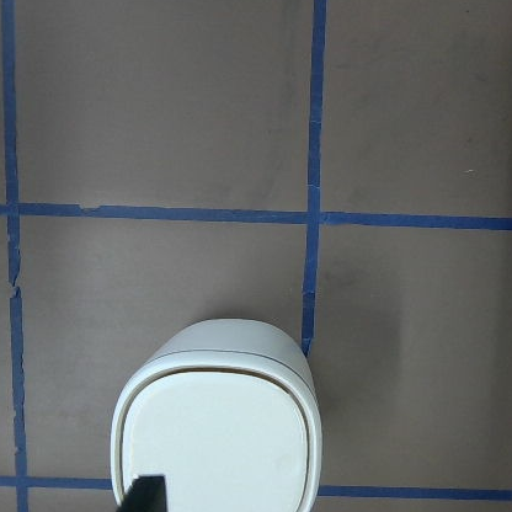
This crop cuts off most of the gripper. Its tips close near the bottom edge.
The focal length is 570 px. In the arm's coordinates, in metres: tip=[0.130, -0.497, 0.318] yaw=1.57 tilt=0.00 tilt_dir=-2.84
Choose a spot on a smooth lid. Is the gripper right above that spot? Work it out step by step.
Smooth lid: pixel (224, 435)
Spot straight below the gripper: (310, 314)
Offset right in the image ≈ -0.056 m
Offset up in the image ≈ -0.052 m
Image right, in the arm's axes = (cos(yaw), sin(yaw)) = (cos(1.57), sin(1.57)) = (0.001, 1.000)
Image up, in the arm's axes = (-sin(yaw), cos(yaw)) = (-1.000, 0.001)
Move = offset right × image right + offset up × image up = -0.056 × (0.001, 1.000) + (-0.052) × (-1.000, 0.001) = (0.052, -0.056) m
New position = tip + move = (0.130, -0.497) + (0.052, -0.056) = (0.182, -0.553) m
Length of the move = √(0.052² + (-0.056)²) = 0.076 m
Lined up (within 0.02 m)? 0.076 ≥ 0.02, so no
